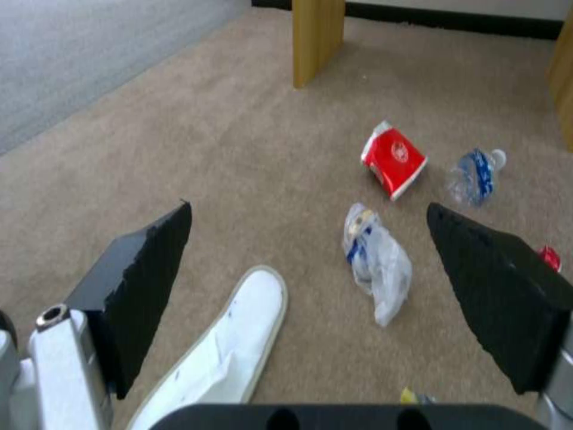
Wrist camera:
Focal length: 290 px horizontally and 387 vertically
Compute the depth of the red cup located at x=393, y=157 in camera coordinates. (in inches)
21.8 in
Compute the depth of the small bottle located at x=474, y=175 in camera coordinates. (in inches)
20.0 in
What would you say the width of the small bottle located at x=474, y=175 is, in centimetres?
8.5 cm
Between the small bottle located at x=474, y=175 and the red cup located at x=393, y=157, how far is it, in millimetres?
142 mm
